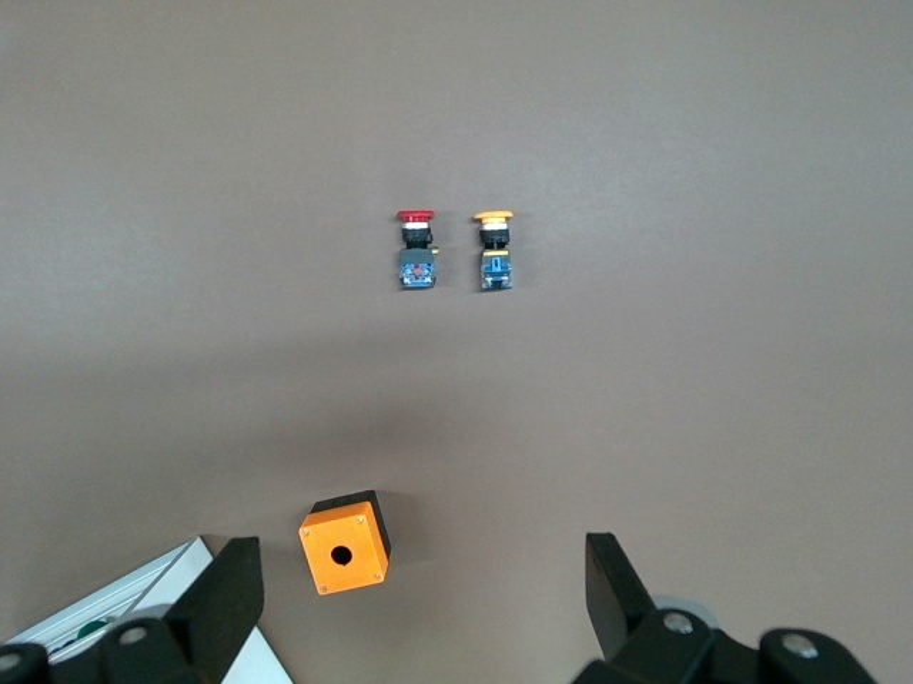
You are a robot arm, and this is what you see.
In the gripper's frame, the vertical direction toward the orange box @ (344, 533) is down.
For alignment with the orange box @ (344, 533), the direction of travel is left.
